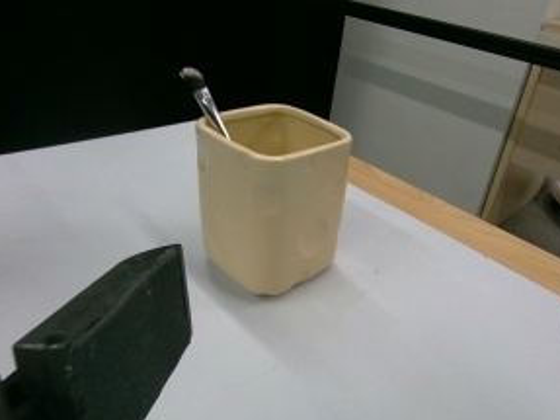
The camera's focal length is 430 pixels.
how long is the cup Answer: 13.7 cm
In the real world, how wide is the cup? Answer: 9.6 cm
